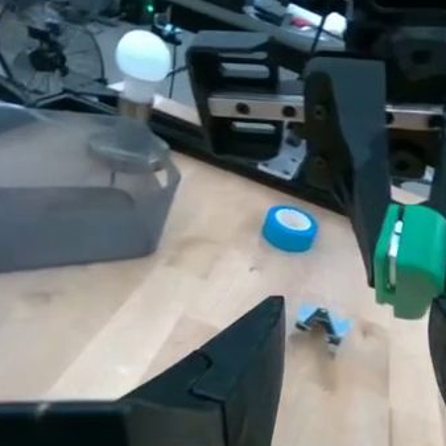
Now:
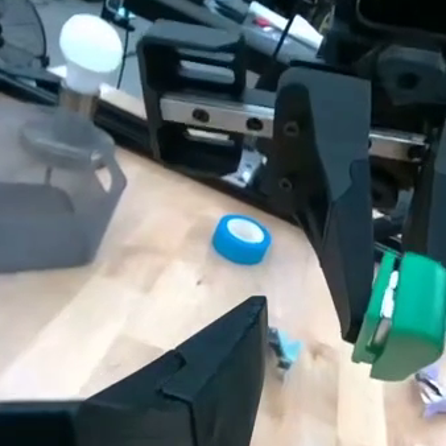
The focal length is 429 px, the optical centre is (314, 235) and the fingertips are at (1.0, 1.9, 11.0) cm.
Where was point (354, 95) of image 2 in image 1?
[370, 76]
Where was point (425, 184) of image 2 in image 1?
[440, 148]
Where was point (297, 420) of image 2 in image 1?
[350, 392]
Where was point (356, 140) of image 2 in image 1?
[374, 115]
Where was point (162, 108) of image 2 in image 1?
[210, 106]
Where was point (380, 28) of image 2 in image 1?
[392, 12]
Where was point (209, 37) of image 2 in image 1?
[245, 40]
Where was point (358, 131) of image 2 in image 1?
[375, 107]
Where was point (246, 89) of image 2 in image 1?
[279, 81]
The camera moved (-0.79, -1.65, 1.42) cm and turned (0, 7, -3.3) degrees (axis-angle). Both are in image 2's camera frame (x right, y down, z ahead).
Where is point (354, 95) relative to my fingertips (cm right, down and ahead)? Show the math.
In image 1: (370, 76)
Lens distortion: small
Corrected for the turn = (370, 76) rotated by (0, -7, 3.3) degrees = (326, 79)
Disparity in x = 326 - 354 = -28 px
Pixels from centre = 326 - 314 = 12 px
Depth = (focal length * move right - pixels from centre * move ahead) / disparity = (429 * (-0.79) - 12 * 1.42) / (-28) = (-338.91 - 17.04) / (-28) = -355.95 / (-28) = 12.7 cm
Right of the camera = (x - centre x) * depth / focal length = (354 - 314) * 12.7 / 429 = 1.2 cm
Down from the camera = (y - centre y) * depth / focal length = (95 - 235) * 12.7 / 429 = -4.1 cm
From the fingertips = (right, down, depth) - fingertips = (1.2, -4.1, 12.7) - (1.0, 1.9, 11.0) = (0.2, -6.0, 1.7) cm
If I closed now, would that point be between the fingertips? no
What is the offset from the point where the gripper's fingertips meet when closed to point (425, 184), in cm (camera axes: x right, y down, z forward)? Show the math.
In image 1: (440, 148)
Lens distortion: small
Corrected for the turn = (440, 148) rotated by (0, -7, 3.3) degrees = (389, 156)
Disparity in x = 389 - 425 = -36 px
Pixels from centre = 389 - 314 = 75 px
Depth = (focal length * move right - pixels from centre * move ahead) / disparity = (429 * (-0.79) - 75 * 1.42) / (-36) = (-338.91 - 106.5) / (-36) = -445.41 / (-36) = 12.4 cm
Right of the camera = (x - centre x) * depth / focal length = (425 - 314) * 12.4 / 429 = 3.2 cm
Down from the camera = (y - centre y) * depth / focal length = (184 - 235) * 12.4 / 429 = -1.5 cm
From the fingertips = (right, down, depth) - fingertips = (3.2, -1.5, 12.4) - (1.0, 1.9, 11.0) = (2.2, -3.4, 1.4) cm
If I closed now, would that point be between the fingertips? no
